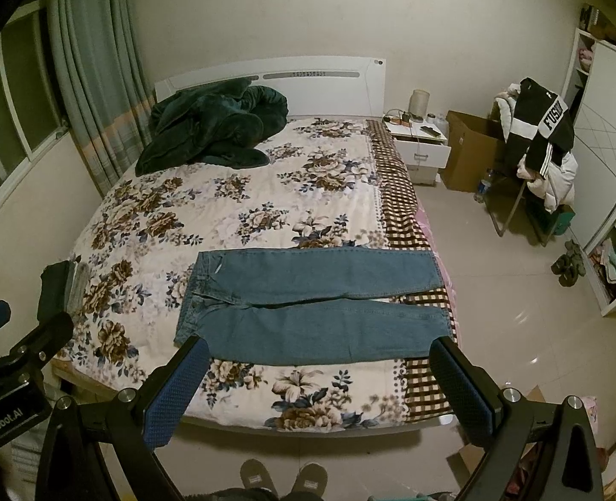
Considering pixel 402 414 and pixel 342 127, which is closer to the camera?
pixel 402 414

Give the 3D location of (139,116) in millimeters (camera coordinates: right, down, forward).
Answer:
(-1341, -1071, 1562)

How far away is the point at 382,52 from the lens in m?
1.443

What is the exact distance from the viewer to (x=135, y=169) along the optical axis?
136.9cm

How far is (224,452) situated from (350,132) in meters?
1.867

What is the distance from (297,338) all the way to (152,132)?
204.9 cm

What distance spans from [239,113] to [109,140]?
3.249 ft

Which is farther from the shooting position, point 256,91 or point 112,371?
point 256,91

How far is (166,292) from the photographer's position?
0.824m

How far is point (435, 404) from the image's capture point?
57.9 cm

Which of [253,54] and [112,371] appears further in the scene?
[253,54]

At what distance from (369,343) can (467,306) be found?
3.061 ft

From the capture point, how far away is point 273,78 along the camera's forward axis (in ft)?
5.264

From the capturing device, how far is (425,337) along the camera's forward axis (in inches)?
27.09

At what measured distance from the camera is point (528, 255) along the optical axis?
148.2 centimetres

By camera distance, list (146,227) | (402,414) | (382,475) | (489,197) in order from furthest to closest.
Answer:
(489,197) > (146,227) > (382,475) > (402,414)

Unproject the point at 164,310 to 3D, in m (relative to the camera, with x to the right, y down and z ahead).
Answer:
(-0.488, 0.198, 0.779)

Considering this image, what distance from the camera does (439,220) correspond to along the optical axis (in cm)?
172.1

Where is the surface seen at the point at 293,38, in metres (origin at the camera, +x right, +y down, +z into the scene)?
(-0.124, -1.494, 1.399)

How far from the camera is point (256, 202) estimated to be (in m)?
1.109

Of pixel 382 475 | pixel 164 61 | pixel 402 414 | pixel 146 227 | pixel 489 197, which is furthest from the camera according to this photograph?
pixel 489 197

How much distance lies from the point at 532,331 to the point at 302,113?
7.124ft

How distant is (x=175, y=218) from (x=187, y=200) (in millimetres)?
125
